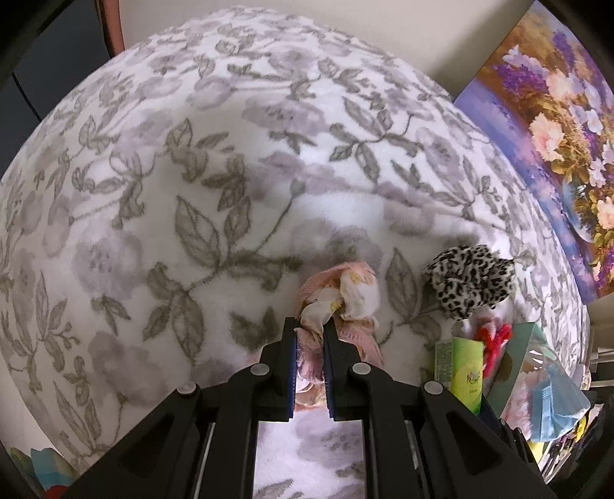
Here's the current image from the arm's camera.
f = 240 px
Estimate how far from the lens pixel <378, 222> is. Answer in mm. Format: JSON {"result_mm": 162}
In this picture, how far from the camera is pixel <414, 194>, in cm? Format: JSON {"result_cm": 18.5}
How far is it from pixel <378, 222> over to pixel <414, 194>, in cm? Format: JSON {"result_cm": 5.8}
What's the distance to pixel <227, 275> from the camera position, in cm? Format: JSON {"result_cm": 14.0}
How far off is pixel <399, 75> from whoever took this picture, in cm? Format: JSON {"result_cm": 24.1}
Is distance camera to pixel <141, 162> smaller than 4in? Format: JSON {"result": false}
